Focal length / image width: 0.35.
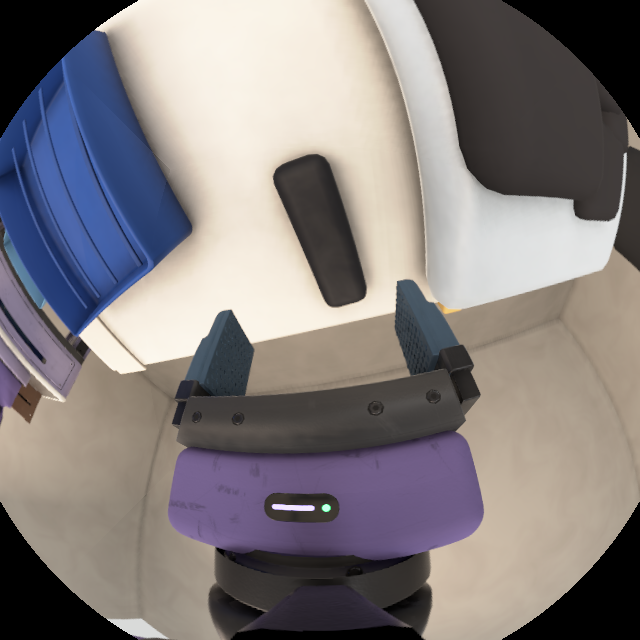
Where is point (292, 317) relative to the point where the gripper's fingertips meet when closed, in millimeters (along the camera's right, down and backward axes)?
(-33, -3, -151)

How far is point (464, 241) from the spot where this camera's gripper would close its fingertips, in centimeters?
13.3

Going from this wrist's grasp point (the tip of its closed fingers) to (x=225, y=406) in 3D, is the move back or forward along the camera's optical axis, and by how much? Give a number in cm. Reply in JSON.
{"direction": "back", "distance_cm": 6.4}

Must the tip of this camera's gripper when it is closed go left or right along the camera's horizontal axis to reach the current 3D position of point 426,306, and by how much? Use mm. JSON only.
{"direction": "right", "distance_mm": 51}

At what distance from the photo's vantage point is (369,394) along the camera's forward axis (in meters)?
0.06

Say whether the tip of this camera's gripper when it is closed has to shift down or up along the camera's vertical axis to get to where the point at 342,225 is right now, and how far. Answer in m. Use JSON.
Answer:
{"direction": "up", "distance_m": 0.081}

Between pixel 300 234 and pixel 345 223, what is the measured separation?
41 mm

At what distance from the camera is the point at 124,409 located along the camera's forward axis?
1478mm

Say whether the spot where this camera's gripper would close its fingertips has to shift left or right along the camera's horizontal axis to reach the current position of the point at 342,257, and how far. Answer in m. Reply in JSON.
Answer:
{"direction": "right", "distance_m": 0.023}

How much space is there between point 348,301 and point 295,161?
14.7 cm

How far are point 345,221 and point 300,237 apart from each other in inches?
1.66

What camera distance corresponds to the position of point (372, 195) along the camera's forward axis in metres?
0.18

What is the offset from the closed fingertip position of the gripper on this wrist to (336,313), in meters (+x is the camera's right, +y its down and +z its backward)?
(0.023, -0.008, -0.148)

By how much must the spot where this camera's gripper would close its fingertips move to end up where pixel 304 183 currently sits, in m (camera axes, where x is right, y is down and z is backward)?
(-0.010, -0.107, -0.020)

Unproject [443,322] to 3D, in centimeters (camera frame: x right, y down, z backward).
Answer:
(5.3, 0.1, -8.5)

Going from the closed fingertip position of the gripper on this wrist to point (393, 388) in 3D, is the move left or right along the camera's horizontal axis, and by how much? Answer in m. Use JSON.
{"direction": "right", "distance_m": 0.024}

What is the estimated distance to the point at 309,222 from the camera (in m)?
0.17

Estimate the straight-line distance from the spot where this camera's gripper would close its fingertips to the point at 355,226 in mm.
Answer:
123

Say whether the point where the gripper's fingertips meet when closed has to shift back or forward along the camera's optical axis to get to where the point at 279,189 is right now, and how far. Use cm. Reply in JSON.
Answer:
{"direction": "forward", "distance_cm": 2.6}

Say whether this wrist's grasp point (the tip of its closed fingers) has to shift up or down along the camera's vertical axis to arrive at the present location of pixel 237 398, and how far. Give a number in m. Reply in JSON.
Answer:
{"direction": "down", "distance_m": 0.028}
